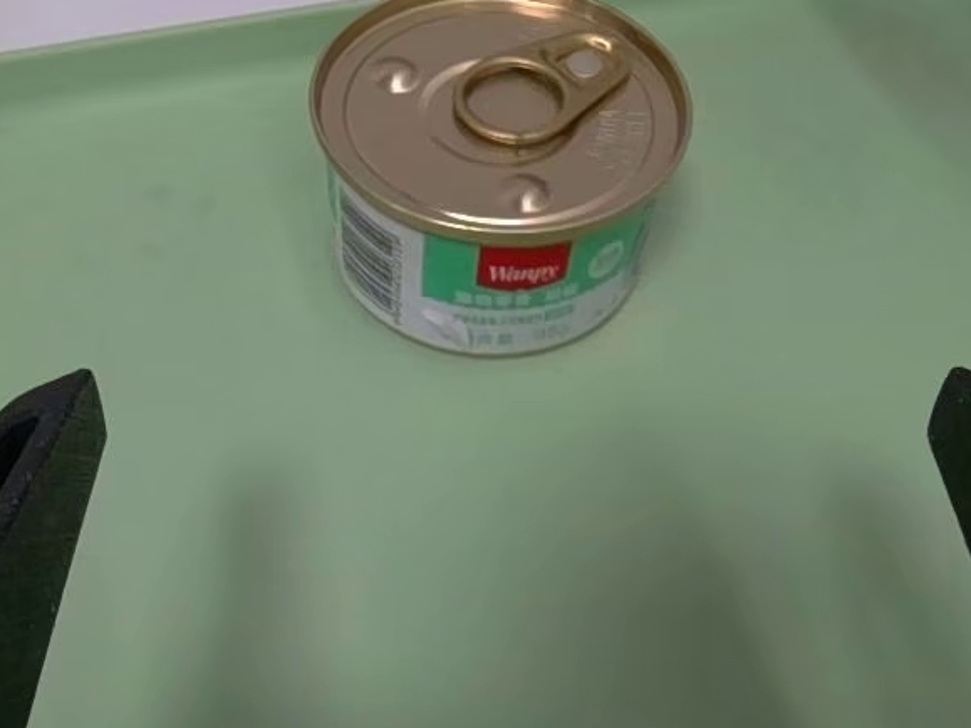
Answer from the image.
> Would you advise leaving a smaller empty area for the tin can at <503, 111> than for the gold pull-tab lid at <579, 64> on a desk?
no
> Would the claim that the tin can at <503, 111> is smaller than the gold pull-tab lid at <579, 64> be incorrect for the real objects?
yes
